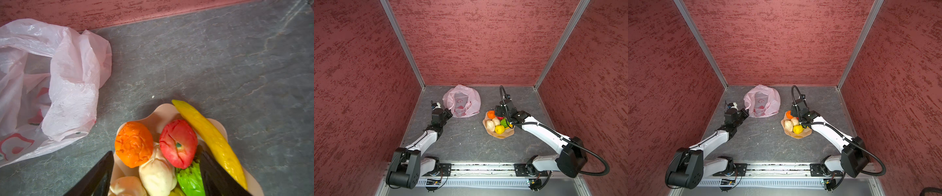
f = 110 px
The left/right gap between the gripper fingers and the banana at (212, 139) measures 3.5in right.
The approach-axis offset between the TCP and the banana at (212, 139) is 2.4in.
